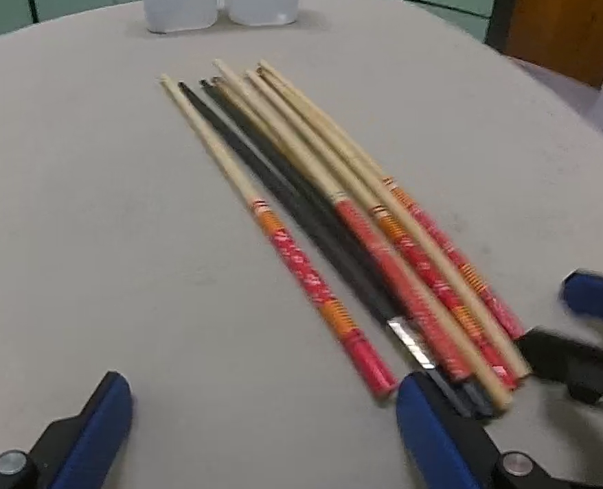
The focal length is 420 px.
more distant: the table seen at (20, 236) or pixel (59, 345)	the table seen at (20, 236)
pixel (336, 282) camera distance	5.8 in
camera depth of pixel (191, 306)	5.3 in
pixel (8, 27) distance to camera	54.7 in
